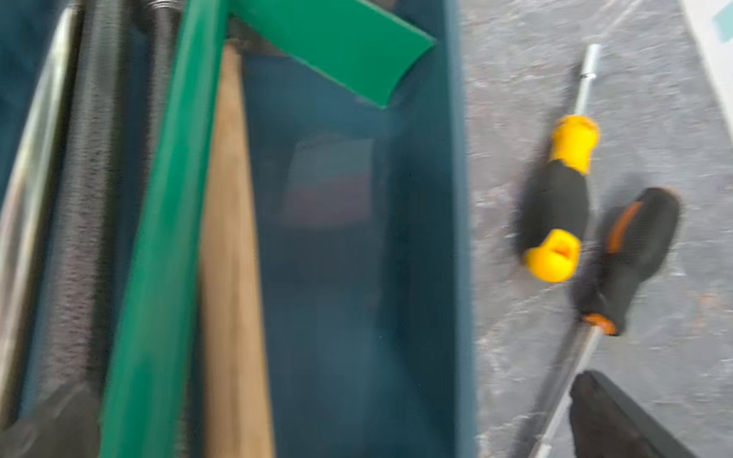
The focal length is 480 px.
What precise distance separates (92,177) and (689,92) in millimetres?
430

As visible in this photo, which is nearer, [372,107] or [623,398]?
[623,398]

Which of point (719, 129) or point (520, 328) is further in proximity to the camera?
point (719, 129)

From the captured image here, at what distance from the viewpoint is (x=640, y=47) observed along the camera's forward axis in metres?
0.395

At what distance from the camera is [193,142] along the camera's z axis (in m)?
0.183

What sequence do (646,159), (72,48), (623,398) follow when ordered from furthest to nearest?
(646,159), (72,48), (623,398)

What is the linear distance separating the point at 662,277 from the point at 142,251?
1.032 feet

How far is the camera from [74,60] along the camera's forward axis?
0.235m

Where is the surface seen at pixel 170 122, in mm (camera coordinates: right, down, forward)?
(-80, -41, 185)

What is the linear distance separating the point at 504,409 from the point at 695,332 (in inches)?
5.52

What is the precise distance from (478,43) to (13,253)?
315 mm

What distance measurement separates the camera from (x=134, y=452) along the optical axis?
5.24 inches

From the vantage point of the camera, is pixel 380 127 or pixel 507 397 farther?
pixel 380 127

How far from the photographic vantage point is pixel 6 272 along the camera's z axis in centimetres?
17.8

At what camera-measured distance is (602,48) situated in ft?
1.258

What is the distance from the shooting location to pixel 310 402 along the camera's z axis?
0.816ft

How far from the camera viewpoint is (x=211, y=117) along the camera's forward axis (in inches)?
7.67

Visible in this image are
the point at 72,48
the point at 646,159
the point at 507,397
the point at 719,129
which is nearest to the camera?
the point at 72,48

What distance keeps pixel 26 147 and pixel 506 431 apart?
0.271 meters

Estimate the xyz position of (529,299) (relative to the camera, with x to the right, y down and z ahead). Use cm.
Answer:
(9.5, 3.6, 30.0)

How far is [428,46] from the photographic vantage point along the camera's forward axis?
0.875 feet

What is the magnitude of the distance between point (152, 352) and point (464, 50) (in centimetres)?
29.1

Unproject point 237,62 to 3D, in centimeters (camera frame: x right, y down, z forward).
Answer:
(-7.4, -8.9, 25.7)
